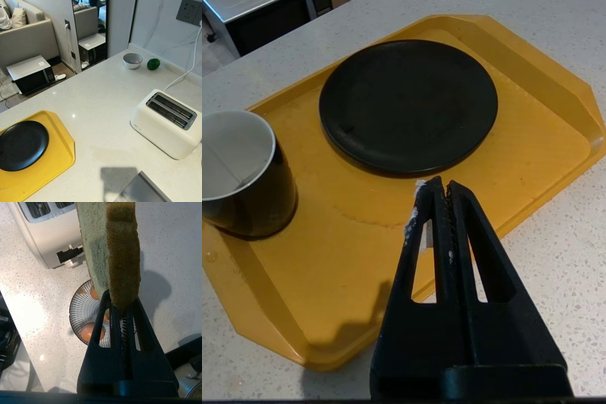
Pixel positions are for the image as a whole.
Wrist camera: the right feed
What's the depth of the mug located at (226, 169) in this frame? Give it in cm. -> 35.5 cm
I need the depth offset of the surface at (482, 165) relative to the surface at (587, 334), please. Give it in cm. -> 9.1 cm
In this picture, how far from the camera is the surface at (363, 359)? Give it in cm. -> 30.6 cm
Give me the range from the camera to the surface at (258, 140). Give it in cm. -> 32.9 cm
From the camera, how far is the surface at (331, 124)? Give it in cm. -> 41.5 cm
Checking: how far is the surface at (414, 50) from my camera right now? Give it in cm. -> 47.4 cm
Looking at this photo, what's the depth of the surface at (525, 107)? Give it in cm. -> 44.2 cm
